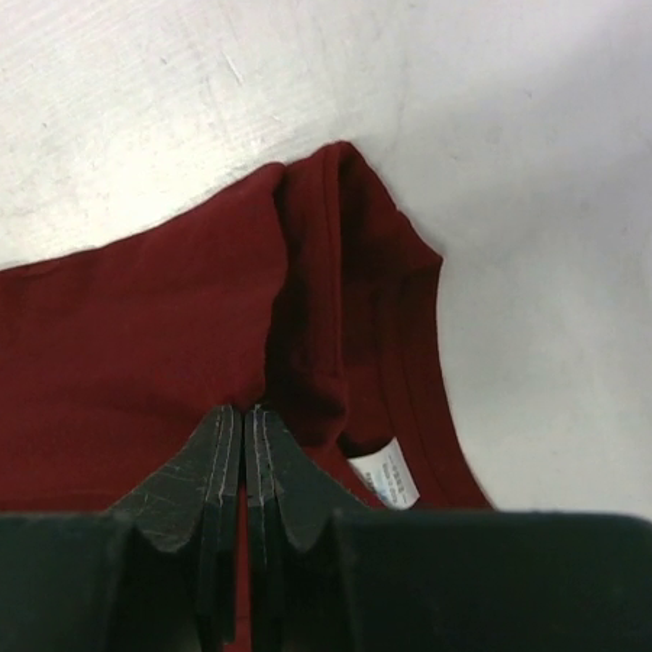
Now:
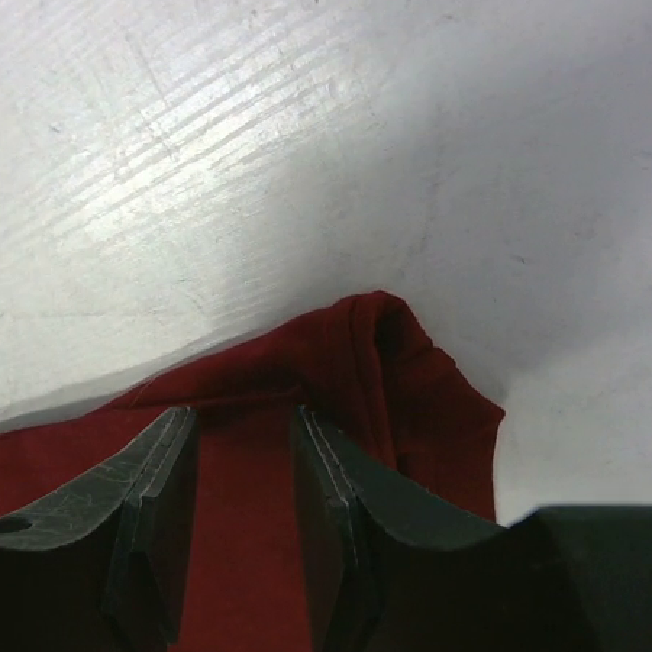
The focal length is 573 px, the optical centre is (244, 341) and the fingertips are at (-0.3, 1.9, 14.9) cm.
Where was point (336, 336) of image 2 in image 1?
[313, 190]
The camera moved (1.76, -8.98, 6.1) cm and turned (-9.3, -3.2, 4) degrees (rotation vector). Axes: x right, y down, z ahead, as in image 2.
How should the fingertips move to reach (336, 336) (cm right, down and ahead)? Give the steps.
In image 1: (313, 190)
Lens distortion: small
Corrected for the turn = (313, 190) rotated by (9.3, 3.2, -4) degrees = (336, 77)
Disparity in y = 77 - 336 = -259 px
Pixels from centre = 77 - 341 = -264 px
Depth = (focal length · move down - pixels from centre · move ahead) / disparity = (573 · (-8.98) - (-264) · 6.1) / (-259) = (-5145.54 - (-1610.4)) / (-259) = -3535.14 / (-259) = 13.6 cm
Right of the camera = (x - centre x) · depth / focal length = (336 - 244) · 13.6 / 573 = 2.2 cm
Down from the camera = (y - centre y) · depth / focal length = (336 - 341) · 13.6 / 573 = -0.1 cm
Offset = (right, down, depth) - fingertips = (2.2, -0.1, 13.6) - (-0.3, 1.9, 14.9) = (2.5, -2.0, -1.3) cm
Is that point where the fingertips would close? no
